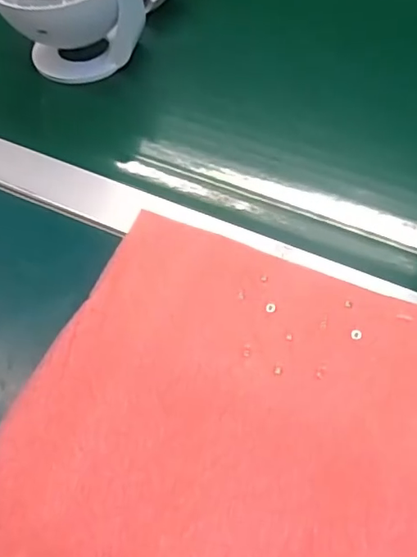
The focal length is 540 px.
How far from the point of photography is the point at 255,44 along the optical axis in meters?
0.678

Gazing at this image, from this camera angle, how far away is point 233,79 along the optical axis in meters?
0.702

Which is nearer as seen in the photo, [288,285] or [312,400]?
[312,400]

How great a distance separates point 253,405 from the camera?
29.5 cm

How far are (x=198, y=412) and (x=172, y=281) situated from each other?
87 mm

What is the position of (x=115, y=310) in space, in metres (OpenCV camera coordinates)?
(-0.057, 0.020, 0.336)

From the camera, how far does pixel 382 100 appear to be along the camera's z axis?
2.392 feet

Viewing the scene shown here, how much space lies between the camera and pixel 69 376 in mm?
315

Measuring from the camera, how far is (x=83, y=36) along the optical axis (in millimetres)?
463

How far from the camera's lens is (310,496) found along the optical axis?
26.6cm

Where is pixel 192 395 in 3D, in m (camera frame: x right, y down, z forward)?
(-0.009, 0.066, 0.301)

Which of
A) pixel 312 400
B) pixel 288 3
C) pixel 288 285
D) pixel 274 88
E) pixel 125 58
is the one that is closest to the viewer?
pixel 312 400

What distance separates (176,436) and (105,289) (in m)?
0.108

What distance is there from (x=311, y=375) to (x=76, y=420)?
13.4cm

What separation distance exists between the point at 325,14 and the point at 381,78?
0.112 meters

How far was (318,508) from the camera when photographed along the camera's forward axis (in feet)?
0.860

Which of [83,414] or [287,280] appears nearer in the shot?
[83,414]

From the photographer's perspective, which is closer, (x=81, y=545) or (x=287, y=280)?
(x=81, y=545)

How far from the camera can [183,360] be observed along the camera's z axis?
0.314 m

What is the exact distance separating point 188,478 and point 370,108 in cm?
61.7

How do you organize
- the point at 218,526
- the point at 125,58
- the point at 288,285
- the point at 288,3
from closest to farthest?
the point at 218,526
the point at 288,285
the point at 125,58
the point at 288,3

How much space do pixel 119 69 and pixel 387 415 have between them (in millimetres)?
377

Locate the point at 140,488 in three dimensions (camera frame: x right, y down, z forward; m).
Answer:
(-0.035, 0.109, 0.276)
